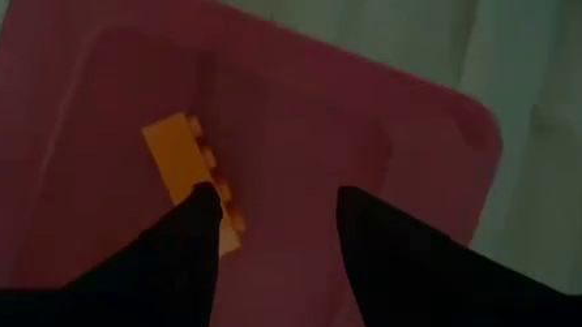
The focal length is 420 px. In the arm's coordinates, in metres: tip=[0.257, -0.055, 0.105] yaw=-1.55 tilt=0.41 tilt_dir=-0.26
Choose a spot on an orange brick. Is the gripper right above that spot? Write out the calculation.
Orange brick: at (180, 158)
Going straight down, the gripper lands at: (240, 180)
Gap right in the picture ≈ -0.030 m
Gap up in the picture ≈ 0.012 m
Picture right, in the arm's axes = (cos(yaw), sin(yaw)) = (cos(-1.55), sin(-1.55)) = (0.021, -1.000)
Picture up, in the arm's axes = (-sin(yaw), cos(yaw)) = (1.000, 0.021)
Move = gap right × picture right + gap up × picture up = -0.030 × (0.021, -1.000) + 0.012 × (1.000, 0.021) = (0.011, 0.030) m
New position = tip + move = (0.257, -0.055) + (0.011, 0.030) = (0.268, -0.025) m
Distance to move = √(0.011² + 0.030²) = 0.032 m
Lined up (within 0.02 m)? 0.032 ≥ 0.02, so no
